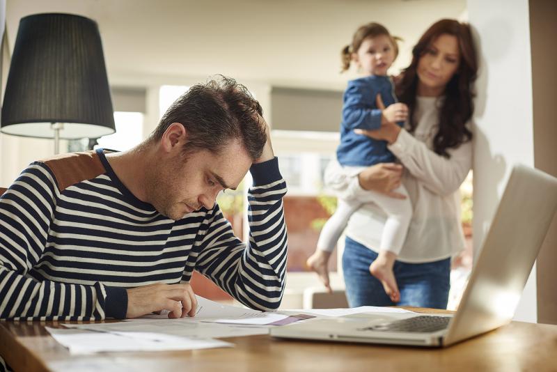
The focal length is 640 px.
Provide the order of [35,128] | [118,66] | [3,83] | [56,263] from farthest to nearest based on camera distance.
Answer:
[118,66] → [3,83] → [35,128] → [56,263]

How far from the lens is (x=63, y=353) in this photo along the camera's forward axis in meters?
0.68

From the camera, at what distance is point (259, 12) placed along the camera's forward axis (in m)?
4.66

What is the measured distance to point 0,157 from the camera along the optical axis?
3684mm

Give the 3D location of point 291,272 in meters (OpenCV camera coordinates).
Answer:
(0.15, 0.99, 7.27)

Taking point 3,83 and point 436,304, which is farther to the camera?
point 3,83

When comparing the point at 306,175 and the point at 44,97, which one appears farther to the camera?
the point at 306,175

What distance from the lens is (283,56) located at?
5.64 m

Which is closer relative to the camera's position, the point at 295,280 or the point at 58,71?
the point at 58,71

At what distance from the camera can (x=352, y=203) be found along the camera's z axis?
7.78 ft

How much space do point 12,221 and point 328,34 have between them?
4271 mm

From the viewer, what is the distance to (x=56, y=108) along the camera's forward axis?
2.37 metres

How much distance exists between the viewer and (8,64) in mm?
4832

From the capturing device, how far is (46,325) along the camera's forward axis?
3.13ft

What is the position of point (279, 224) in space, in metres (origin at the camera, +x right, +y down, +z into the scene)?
(0.00, 0.09, 1.46)

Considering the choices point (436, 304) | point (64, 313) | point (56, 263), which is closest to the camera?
point (64, 313)

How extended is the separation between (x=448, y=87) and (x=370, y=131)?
0.32 m

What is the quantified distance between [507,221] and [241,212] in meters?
6.61

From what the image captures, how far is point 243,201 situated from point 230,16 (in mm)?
2677

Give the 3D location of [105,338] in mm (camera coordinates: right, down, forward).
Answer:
(-211, 186, 774)

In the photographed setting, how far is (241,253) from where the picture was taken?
1.49 metres

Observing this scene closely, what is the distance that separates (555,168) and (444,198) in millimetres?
440

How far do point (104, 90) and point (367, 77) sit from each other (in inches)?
40.7
